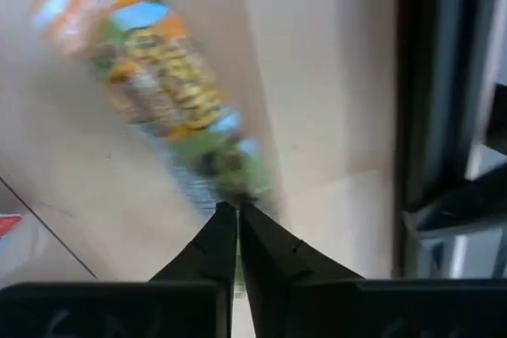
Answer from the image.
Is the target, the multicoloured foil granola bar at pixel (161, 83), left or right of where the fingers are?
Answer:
Left
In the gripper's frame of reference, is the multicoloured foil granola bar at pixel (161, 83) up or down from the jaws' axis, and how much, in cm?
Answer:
4.7 centimetres up
